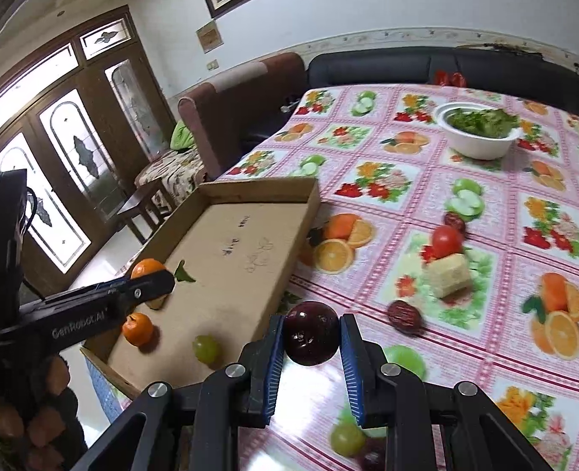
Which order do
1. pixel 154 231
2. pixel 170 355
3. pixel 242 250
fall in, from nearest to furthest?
pixel 170 355, pixel 242 250, pixel 154 231

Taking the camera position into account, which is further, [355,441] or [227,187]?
[227,187]

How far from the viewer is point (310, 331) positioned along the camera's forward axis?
10.4 centimetres

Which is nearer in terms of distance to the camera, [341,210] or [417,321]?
[417,321]

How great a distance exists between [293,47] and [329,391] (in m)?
2.160

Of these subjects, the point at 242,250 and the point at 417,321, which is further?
the point at 242,250

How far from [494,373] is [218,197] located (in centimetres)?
41.1

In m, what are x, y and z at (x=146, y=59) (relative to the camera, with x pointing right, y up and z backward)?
(-1.858, 2.248, -2.387)

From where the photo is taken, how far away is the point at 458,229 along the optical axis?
0.218 meters

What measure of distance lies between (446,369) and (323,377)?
94 mm

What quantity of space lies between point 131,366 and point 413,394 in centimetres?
28.0

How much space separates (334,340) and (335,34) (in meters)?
1.980

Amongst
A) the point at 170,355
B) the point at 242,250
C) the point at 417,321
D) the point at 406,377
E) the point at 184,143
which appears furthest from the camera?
the point at 184,143

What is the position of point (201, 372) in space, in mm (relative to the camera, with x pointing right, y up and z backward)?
(-79, -118, -196)

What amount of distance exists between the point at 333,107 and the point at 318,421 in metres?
0.576

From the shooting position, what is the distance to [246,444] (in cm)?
14.6

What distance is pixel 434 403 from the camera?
5.5 cm

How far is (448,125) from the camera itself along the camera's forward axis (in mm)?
315

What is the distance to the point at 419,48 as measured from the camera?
1093 millimetres

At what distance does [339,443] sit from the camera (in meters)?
0.121

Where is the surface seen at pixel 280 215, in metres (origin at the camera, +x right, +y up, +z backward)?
(-0.011, 0.025, -0.334)

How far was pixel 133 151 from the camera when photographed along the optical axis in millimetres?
2672

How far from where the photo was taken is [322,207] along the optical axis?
330mm
